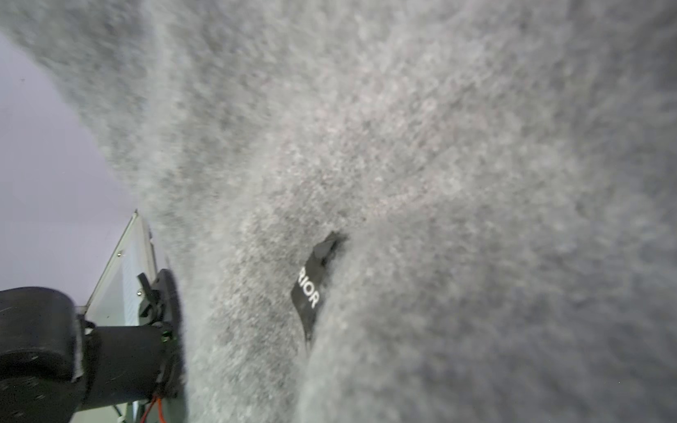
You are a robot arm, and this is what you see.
Please tell me the depth of the spot at (54, 404) as seen from the camera.
A) 11 cm B) 21 cm C) 39 cm
B)
How far into the scene is the spot at (109, 355), counting from the camera?
A) 44 cm B) 25 cm
B)
Tell me how far it is between the spot at (197, 154) and the spot at (101, 419).
A) 86 cm B) 43 cm
B)
Depth difference? the spot at (230, 179) vs. the spot at (359, 44).
A) 4 cm B) 7 cm
A)
Relative to the camera, is the spot at (197, 154) nearer than the spot at (101, 419)?
A) No B) Yes
B)
